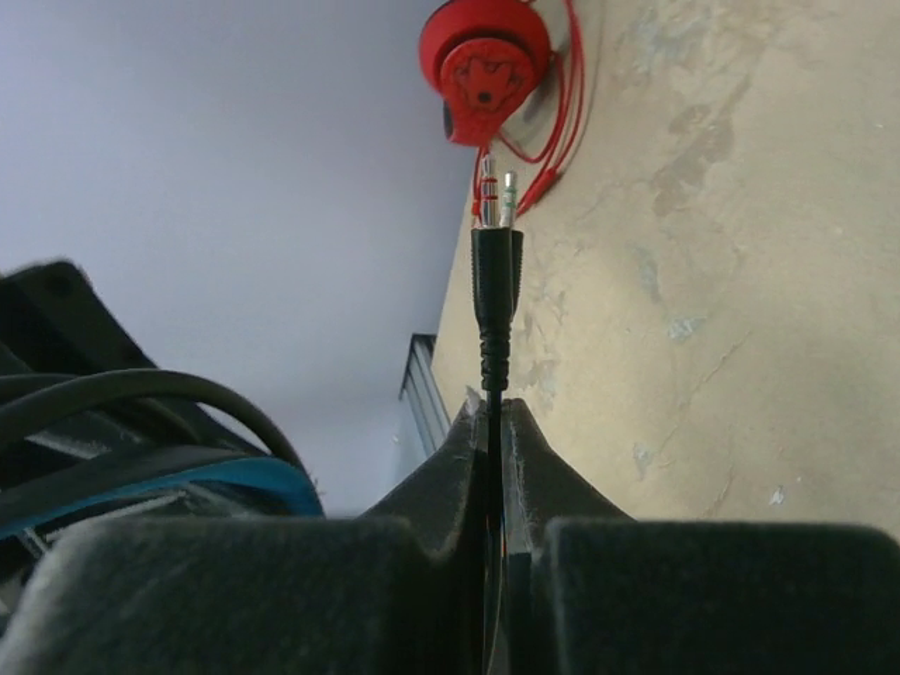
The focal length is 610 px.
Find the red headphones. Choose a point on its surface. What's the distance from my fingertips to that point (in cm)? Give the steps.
Where the fingertips would meet: at (495, 410), depth ≈ 15.0 cm
Red headphones: at (484, 38), depth ≈ 36.3 cm
Forward = object depth - fingertip depth = 36.3 - 15.0 = 21.3 cm
Right of the fingertips ≈ -0.9 cm
Down from the fingertips ≈ -20.0 cm
Straight-line distance = sqrt(forward^2 + right^2 + down^2) = sqrt(21.3^2 + (-0.9)^2 + (-20.0)^2) = 29.2 cm
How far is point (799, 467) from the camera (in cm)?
21.9
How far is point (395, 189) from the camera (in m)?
0.590
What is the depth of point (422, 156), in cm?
57.8
